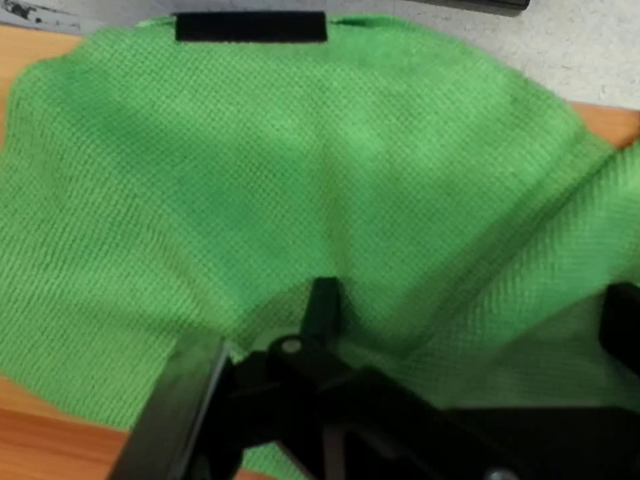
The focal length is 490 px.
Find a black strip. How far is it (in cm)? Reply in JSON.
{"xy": [251, 27], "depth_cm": 15.4}
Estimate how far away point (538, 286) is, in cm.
14.2
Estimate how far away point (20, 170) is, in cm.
16.0
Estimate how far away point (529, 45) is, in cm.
69.5
